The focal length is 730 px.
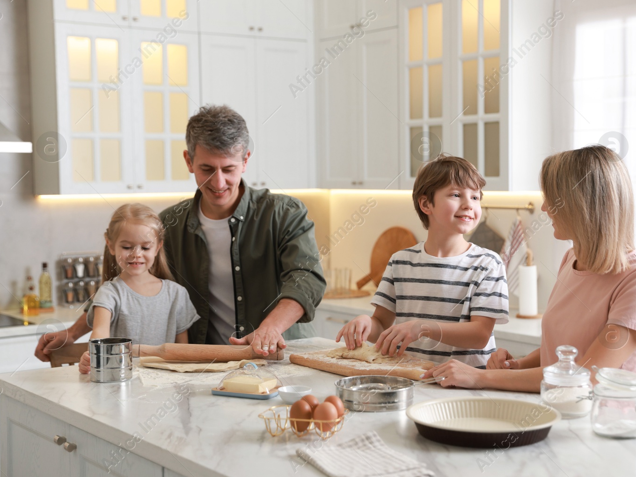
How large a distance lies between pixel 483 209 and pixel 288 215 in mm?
1537

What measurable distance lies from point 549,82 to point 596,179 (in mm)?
1976

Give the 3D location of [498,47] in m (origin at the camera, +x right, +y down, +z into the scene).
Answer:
(0.78, -0.83, 3.16)

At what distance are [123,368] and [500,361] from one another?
86 centimetres

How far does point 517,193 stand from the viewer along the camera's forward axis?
342 cm

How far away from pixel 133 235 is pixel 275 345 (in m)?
0.51

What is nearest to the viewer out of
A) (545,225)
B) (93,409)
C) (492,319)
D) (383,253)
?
(93,409)

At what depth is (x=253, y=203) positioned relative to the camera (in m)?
2.30

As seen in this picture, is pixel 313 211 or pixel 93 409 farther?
pixel 313 211

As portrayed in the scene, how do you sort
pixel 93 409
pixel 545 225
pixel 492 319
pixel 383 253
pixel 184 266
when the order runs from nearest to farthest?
pixel 93 409 → pixel 492 319 → pixel 184 266 → pixel 545 225 → pixel 383 253

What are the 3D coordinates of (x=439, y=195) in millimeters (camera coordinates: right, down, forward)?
(317, -113, 1904)

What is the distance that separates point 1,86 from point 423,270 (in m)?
2.64

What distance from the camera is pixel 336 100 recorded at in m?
4.09

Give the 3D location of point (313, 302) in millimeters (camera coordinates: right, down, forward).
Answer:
(-12, 183, 2100)

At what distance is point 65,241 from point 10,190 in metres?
0.37

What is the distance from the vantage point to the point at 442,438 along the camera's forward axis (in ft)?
3.91

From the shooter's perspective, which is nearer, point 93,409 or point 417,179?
point 93,409

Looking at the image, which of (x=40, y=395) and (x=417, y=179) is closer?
(x=40, y=395)

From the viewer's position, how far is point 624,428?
47.1 inches

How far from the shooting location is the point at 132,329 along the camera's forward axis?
202 cm

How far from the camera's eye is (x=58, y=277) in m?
3.81

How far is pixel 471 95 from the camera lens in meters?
3.32

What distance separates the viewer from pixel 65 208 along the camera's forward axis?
380 cm
